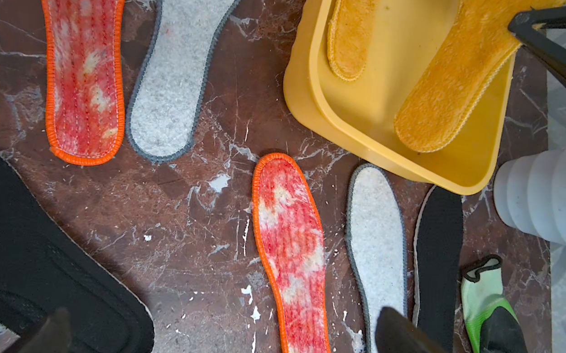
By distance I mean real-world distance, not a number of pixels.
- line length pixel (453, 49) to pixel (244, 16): 8.6 inches
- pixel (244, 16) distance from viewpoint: 11.4 inches
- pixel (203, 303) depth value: 10.7 inches
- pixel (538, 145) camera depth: 22.2 inches
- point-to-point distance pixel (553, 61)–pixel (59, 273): 16.5 inches
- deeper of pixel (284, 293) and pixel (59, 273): pixel (284, 293)
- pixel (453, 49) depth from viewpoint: 13.5 inches
